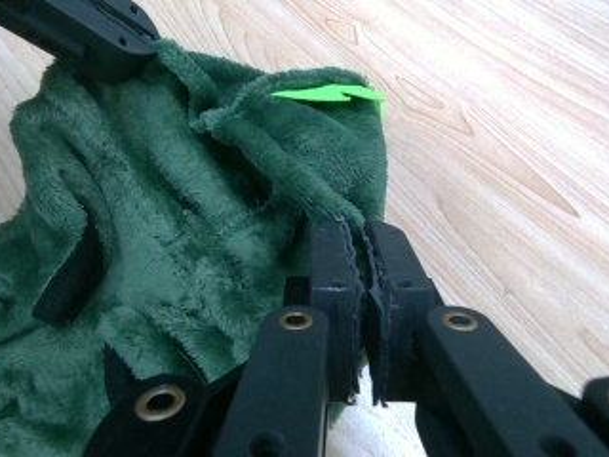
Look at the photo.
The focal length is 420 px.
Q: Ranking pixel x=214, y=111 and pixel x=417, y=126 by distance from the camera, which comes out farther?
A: pixel x=417, y=126
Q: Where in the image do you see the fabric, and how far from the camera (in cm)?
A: x=335, y=204, 10 centimeters
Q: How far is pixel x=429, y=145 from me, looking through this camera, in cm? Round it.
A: 23 centimeters
